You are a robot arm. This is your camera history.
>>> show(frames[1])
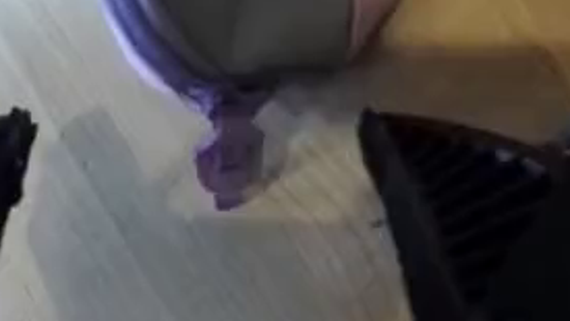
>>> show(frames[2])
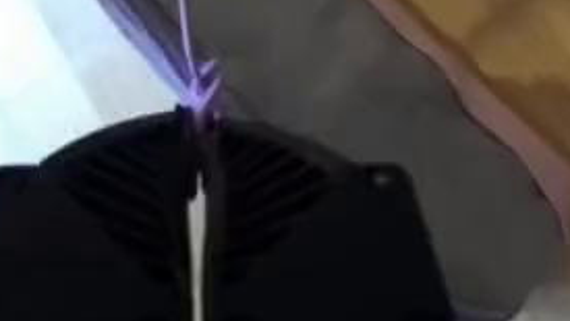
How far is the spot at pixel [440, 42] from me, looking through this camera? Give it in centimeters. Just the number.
30.4
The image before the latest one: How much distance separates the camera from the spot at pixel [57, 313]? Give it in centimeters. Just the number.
24.7
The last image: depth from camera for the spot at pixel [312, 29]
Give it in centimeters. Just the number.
25.3
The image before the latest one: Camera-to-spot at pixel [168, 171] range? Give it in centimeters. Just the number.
23.6
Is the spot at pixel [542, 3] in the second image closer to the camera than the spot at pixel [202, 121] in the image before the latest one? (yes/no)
no
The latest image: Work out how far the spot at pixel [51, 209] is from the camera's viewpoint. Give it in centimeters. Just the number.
13.5
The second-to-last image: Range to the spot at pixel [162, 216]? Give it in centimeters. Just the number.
23.8
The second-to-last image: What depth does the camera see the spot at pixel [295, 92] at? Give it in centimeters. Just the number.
22.6
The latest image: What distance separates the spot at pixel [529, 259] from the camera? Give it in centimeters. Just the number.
24.4
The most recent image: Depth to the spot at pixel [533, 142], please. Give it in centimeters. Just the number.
28.2
